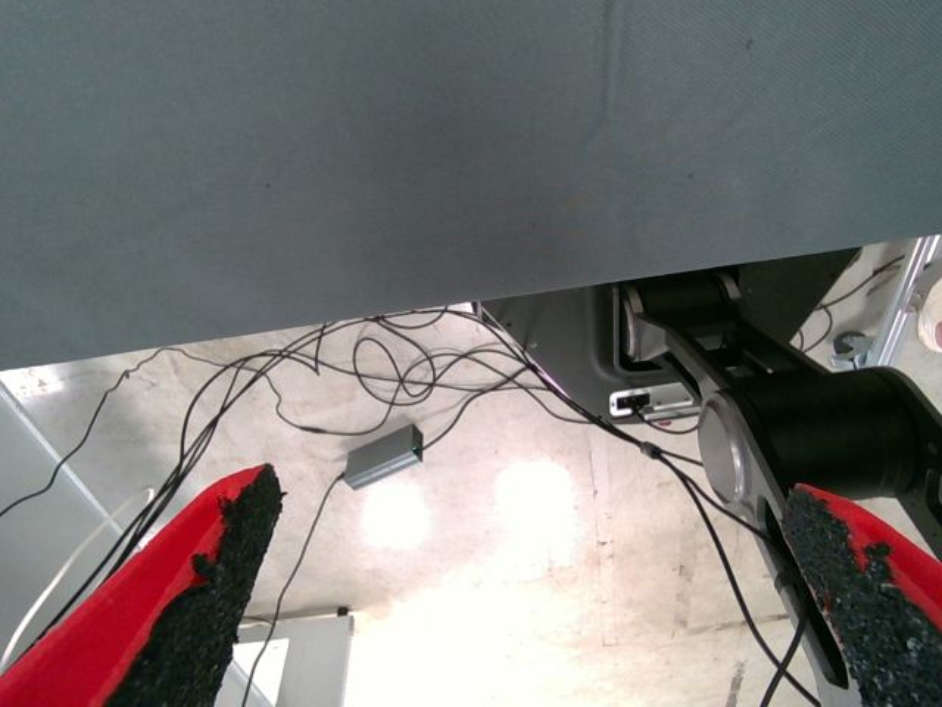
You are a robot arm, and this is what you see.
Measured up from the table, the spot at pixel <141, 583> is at 168 mm.
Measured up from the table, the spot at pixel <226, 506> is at 155 mm.
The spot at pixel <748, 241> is 0 mm above the table.
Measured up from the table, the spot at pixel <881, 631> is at 173 mm.
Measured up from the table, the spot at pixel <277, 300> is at 0 mm.
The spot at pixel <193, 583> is 166 mm above the table.
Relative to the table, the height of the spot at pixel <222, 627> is 167 mm.
